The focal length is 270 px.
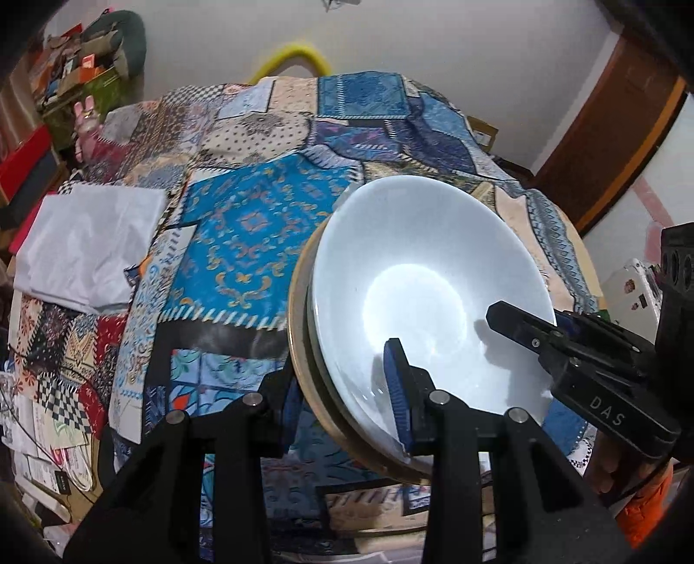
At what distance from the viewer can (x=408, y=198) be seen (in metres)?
0.134

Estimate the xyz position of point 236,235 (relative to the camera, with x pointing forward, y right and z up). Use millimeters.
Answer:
(271, -122, 49)

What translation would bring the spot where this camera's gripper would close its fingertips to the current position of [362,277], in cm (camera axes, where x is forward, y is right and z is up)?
(0.6, 0.7, 3.7)

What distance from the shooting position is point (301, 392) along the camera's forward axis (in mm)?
94

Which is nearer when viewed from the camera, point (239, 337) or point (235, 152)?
point (239, 337)

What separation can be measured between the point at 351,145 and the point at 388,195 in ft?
1.168

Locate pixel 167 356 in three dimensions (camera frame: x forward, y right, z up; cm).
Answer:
(18.8, -15.8, -6.7)

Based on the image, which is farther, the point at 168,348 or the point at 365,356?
the point at 168,348

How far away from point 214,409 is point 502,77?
2.095 metres

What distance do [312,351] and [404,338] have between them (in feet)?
0.208

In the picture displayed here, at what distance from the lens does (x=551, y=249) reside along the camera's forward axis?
0.390 m

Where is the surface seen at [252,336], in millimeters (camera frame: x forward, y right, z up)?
(220, -84, -49)

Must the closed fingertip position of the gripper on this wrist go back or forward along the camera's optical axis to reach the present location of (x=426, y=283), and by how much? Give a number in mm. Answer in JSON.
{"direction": "forward", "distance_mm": 26}

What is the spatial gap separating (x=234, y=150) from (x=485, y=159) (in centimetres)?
60.6

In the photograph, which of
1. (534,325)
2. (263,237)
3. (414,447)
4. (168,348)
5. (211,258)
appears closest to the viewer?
(414,447)

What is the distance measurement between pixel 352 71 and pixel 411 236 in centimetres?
153.8

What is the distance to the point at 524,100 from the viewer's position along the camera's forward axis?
1.301 metres

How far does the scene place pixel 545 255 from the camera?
37.8 centimetres

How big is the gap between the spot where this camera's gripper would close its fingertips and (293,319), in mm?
44

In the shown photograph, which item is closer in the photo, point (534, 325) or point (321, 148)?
point (534, 325)

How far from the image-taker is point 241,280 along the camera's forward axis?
0.242m

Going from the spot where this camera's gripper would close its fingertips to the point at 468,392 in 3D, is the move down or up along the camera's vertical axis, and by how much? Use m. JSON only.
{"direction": "down", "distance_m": 0.030}

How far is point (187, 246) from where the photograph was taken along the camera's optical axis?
25.7 cm

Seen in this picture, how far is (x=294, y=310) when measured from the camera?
9.9 cm

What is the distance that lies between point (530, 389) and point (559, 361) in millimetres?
37

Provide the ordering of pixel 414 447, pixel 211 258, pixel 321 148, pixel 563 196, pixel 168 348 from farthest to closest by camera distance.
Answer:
pixel 563 196
pixel 321 148
pixel 211 258
pixel 168 348
pixel 414 447

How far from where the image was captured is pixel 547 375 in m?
0.114
